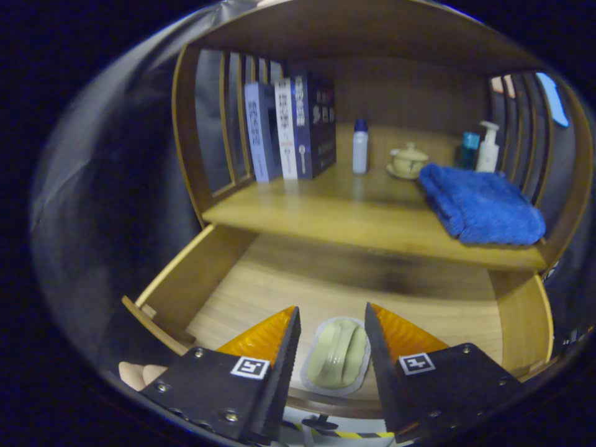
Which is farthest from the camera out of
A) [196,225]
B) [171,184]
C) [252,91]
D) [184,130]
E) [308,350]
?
[196,225]

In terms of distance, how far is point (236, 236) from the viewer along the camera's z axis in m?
0.37

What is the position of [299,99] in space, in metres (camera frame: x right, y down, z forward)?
(-0.009, -0.264, 0.311)

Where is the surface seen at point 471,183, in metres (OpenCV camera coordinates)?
(0.248, -0.073, 0.211)

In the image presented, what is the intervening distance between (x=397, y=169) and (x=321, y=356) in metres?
0.40

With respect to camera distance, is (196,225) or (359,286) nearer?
(359,286)

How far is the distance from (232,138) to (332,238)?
280mm

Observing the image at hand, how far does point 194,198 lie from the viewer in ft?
0.95

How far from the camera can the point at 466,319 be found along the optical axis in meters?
0.18

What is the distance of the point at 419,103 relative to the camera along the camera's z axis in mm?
337

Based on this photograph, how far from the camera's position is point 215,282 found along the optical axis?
0.32m

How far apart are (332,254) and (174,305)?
0.29m

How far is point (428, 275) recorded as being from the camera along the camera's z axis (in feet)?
0.91

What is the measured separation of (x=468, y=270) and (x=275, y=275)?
34.5 centimetres

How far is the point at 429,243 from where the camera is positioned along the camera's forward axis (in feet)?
0.64

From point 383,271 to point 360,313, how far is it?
9.7 centimetres

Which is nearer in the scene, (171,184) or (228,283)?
(228,283)

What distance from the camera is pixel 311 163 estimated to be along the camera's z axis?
1.274ft

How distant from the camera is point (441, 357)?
5.1cm

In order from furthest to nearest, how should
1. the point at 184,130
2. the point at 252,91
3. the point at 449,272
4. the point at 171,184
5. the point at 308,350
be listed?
the point at 171,184, the point at 252,91, the point at 449,272, the point at 184,130, the point at 308,350

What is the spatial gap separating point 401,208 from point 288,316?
240mm

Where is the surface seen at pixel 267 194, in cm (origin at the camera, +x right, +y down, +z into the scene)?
(-5.5, -5.9, 36.2)

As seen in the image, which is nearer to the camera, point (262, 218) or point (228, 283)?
point (262, 218)
